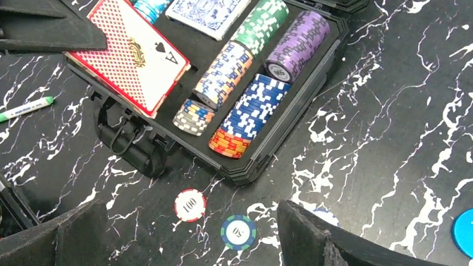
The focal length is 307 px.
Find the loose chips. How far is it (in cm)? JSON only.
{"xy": [191, 205], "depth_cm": 36.8}
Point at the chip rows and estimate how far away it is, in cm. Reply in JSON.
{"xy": [257, 102], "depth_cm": 30.9}
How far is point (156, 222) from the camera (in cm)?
37.9
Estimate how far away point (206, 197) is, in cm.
36.8
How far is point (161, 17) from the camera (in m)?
0.397
